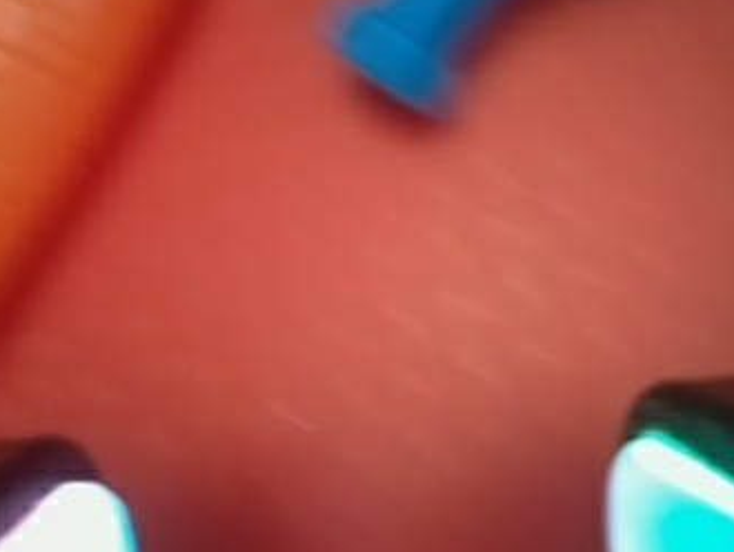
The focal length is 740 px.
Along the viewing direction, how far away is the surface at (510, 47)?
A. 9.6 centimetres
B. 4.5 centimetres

A

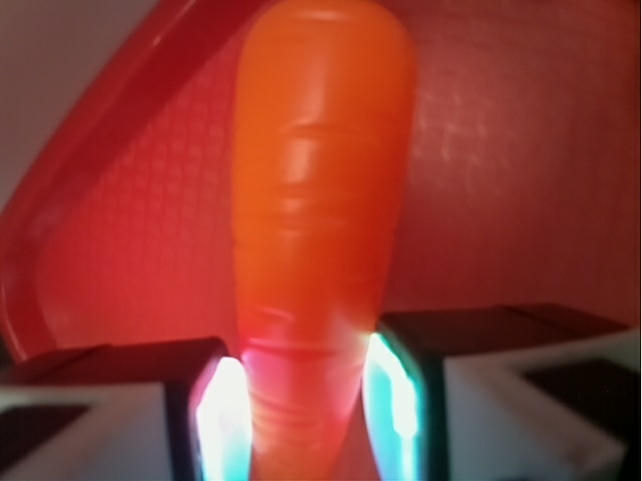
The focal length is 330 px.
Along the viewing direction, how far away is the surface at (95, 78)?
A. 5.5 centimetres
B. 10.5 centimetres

B

